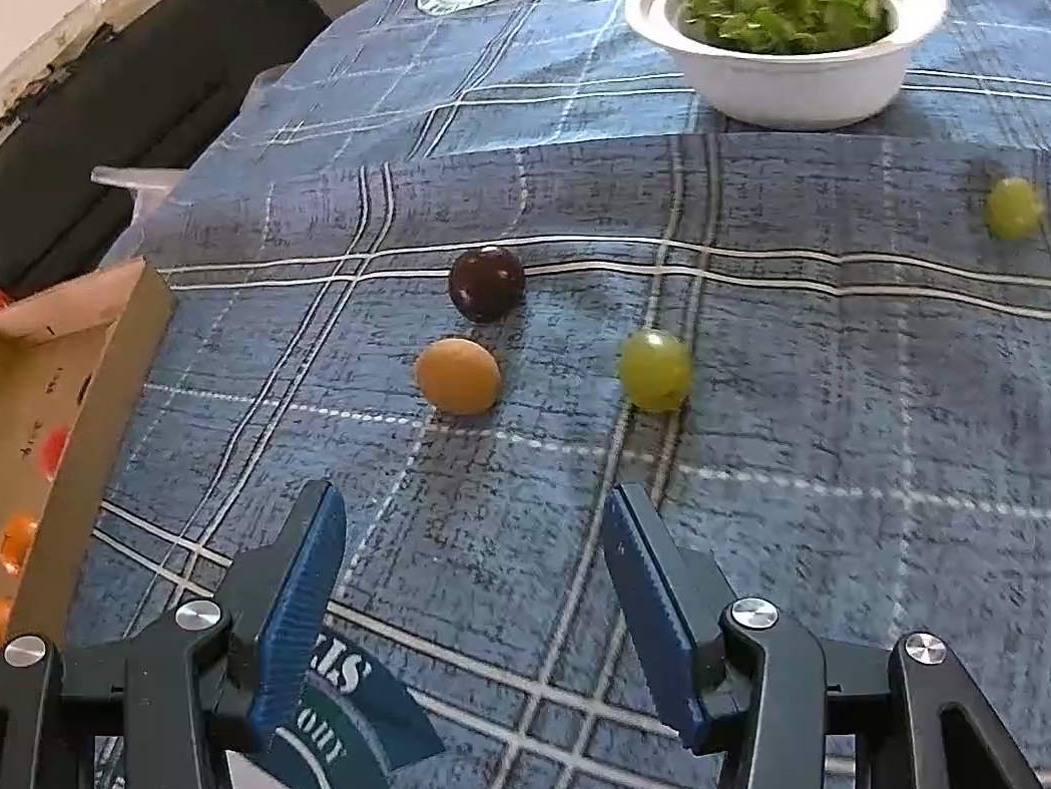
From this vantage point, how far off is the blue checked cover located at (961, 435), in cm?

I'd say 12.9 cm.

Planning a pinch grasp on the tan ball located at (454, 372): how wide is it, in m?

roughly 0.028 m

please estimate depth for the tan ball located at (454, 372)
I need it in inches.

Approximately 7.8 in.

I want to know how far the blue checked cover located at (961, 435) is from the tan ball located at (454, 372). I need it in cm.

Somewhere around 15.8 cm.

